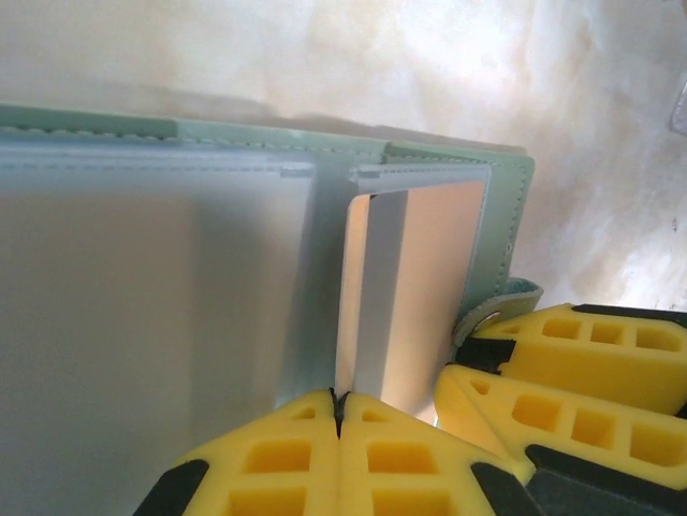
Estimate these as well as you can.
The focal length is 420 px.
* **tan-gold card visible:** true
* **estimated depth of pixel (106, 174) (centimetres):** 7
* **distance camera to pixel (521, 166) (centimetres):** 12
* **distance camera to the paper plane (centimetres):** not in frame
